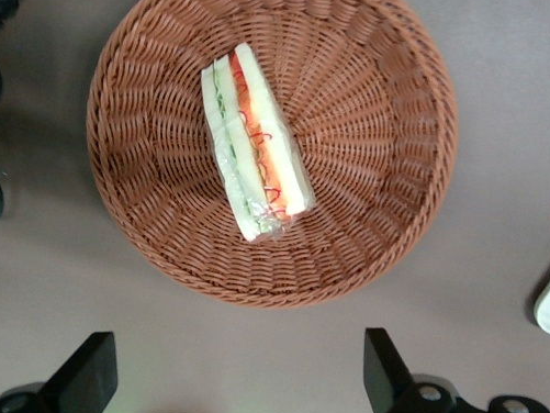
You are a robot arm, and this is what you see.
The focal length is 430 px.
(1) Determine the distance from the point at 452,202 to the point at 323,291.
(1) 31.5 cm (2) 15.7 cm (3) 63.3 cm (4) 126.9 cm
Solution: 2
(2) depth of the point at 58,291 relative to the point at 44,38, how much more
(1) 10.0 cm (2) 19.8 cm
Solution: 1
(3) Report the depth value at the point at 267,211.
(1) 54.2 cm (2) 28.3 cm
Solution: 2
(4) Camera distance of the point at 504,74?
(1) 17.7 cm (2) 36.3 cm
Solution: 2
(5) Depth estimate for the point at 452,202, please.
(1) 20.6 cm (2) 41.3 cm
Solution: 2
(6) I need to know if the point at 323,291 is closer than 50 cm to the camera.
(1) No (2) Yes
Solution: 2
